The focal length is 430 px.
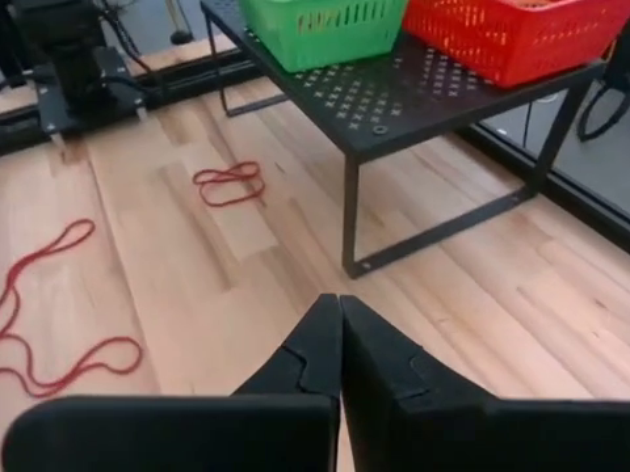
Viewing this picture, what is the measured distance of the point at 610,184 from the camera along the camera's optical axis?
1.687 m

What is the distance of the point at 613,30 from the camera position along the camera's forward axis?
11.49 inches

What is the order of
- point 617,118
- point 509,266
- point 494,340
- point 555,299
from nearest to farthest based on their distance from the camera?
1. point 494,340
2. point 555,299
3. point 509,266
4. point 617,118

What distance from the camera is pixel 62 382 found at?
0.303 metres

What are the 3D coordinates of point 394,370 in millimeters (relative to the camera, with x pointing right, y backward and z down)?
(12, -67, 21)

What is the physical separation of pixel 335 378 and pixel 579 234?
1.305 ft

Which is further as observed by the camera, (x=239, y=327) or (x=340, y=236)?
(x=340, y=236)

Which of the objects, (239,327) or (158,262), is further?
(158,262)

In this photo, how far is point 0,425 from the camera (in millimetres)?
283

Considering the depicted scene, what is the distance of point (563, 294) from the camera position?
1.119 ft

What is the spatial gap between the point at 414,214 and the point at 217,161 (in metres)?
0.225

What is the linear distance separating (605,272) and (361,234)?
8.02 inches

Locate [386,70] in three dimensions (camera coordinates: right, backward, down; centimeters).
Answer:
(5.4, -32.4, -12.6)

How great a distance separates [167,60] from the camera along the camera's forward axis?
654 millimetres

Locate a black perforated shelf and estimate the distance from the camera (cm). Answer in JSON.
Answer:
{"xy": [425, 97], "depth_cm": 29.4}

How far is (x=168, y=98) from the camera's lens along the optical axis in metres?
0.570

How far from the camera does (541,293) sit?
0.343 m

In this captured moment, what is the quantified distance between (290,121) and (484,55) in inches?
11.06
